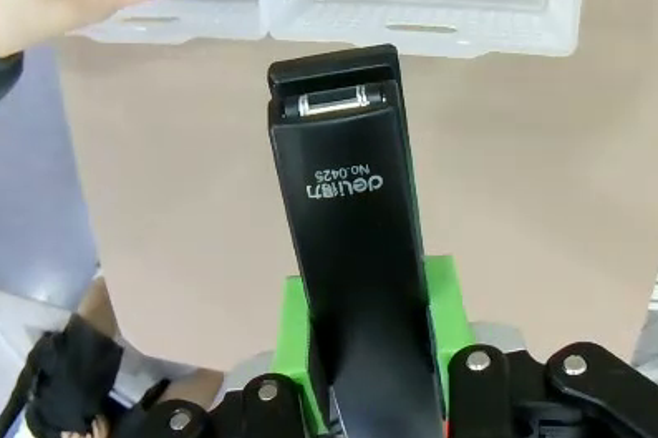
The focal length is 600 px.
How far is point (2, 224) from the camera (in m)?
1.675
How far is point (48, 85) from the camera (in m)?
1.458
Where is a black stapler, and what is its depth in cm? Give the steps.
Pixel: (352, 241)
Opposite edges: (301, 273), (422, 257)
Apparent size = sqrt((422 - 301)^2 + (273 - 257)^2) = 122 px
Real size: about 2.8 cm
Distance = focal length * real size / apparent size = 600 * 2.8 / 122 = 13.8 cm
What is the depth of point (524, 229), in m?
0.525
